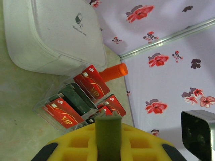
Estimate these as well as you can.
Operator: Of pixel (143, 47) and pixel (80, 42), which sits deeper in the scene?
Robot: pixel (143, 47)
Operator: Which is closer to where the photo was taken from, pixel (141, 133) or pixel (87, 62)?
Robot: pixel (141, 133)
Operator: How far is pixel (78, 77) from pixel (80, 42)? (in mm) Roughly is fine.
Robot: 92
